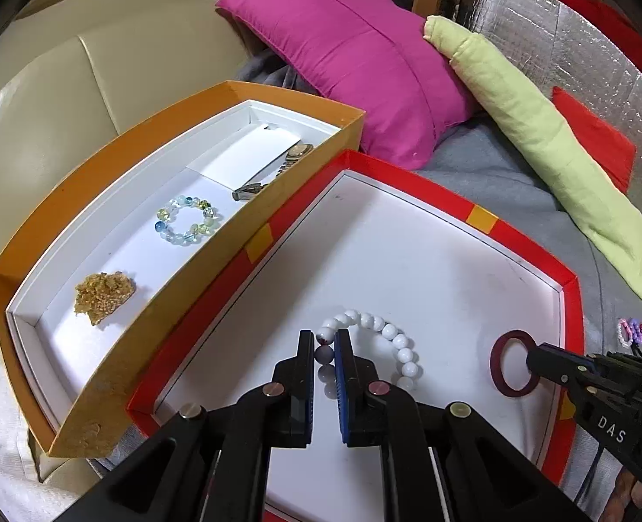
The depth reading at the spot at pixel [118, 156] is 19.5cm.
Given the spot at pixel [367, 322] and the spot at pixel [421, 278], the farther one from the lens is the spot at pixel [421, 278].
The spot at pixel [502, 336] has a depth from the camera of 15.4cm.
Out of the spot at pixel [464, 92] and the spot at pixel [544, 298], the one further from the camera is the spot at pixel [464, 92].
